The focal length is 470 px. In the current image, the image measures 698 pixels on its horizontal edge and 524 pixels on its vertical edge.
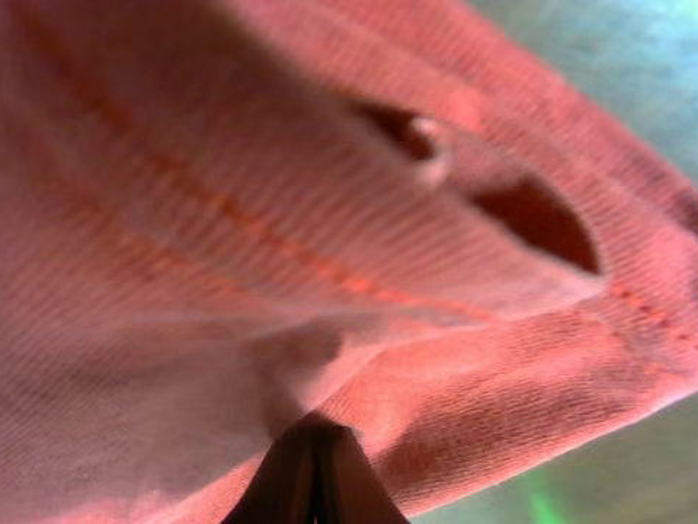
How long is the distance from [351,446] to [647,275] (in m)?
0.05

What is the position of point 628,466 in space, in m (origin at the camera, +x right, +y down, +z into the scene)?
(0.070, 0.052, 0.124)

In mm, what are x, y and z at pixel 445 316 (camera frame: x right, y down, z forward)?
(15, 8, 74)

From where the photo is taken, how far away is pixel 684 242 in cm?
7.0

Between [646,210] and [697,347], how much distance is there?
1.24 inches

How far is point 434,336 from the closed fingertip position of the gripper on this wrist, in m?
0.03

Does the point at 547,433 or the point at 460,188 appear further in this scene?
the point at 547,433

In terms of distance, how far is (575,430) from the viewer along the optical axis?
9.4cm

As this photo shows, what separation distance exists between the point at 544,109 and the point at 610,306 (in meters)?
0.04

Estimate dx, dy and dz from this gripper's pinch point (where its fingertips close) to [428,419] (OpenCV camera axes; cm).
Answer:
(2.3, -0.3, 0.2)

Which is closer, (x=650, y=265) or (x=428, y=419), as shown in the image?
(x=650, y=265)

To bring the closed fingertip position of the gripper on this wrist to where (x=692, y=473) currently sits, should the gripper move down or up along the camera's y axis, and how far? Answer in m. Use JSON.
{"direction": "down", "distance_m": 0.020}

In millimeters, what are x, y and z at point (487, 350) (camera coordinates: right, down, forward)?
(24, 15, 84)

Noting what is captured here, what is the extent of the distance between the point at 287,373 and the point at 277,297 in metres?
0.02

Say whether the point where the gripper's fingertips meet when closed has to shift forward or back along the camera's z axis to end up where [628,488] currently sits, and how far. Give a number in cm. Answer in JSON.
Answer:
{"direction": "forward", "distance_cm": 3.9}

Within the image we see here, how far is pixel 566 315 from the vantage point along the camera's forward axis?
0.260 feet

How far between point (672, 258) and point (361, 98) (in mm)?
51

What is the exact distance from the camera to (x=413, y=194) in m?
0.06

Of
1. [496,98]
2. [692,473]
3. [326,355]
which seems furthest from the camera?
[692,473]

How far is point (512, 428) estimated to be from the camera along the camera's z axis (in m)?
0.10

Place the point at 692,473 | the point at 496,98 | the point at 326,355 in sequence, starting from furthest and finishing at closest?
the point at 692,473 > the point at 326,355 > the point at 496,98

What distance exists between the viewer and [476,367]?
8.8 centimetres

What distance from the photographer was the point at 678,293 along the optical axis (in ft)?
0.24

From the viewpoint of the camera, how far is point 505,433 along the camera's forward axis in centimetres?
9.6

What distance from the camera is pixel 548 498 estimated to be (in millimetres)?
135

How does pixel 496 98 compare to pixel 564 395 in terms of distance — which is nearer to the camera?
pixel 496 98
